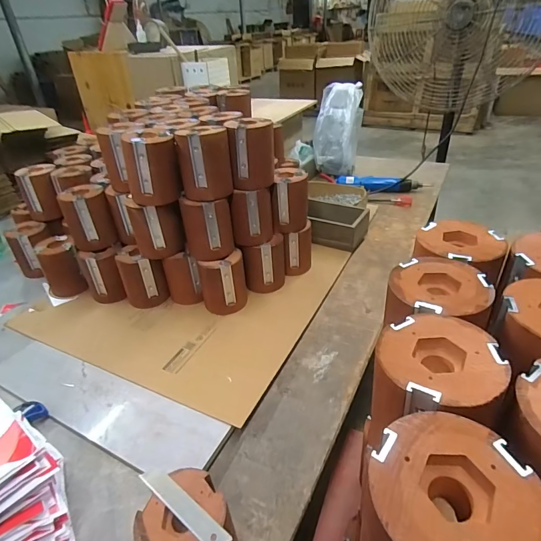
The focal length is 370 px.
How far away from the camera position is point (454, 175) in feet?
8.432

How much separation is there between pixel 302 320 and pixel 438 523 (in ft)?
1.551

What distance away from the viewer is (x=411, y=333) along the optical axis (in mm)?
261

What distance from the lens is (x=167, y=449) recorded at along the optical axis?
0.455 m

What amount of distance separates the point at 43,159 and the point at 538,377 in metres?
1.223

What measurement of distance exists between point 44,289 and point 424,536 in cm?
79.8

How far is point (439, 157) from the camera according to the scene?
141.7cm

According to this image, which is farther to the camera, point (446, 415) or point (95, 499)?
point (95, 499)

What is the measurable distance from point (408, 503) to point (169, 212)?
549 millimetres

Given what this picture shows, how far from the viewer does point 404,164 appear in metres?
1.223

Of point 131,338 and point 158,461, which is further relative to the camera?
point 131,338

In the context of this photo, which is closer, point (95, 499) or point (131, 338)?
point (95, 499)

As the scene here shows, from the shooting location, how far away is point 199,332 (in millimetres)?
626

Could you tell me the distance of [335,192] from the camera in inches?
39.61

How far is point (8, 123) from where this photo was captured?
1010 mm

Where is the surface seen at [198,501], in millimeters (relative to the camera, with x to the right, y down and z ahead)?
(-63, 203, 328)

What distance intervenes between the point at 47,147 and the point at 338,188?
82.6cm

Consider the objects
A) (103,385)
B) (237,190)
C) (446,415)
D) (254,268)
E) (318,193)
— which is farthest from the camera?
(318,193)

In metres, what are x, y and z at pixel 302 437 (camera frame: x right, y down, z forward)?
(0.040, 0.213, 0.475)

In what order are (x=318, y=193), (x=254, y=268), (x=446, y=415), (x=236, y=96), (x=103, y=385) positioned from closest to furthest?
(x=446, y=415) → (x=103, y=385) → (x=254, y=268) → (x=236, y=96) → (x=318, y=193)

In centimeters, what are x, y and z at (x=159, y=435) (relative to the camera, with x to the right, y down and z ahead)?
(-14.1, 20.9, 47.4)

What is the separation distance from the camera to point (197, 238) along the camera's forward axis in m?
0.620

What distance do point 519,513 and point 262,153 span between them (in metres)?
0.534
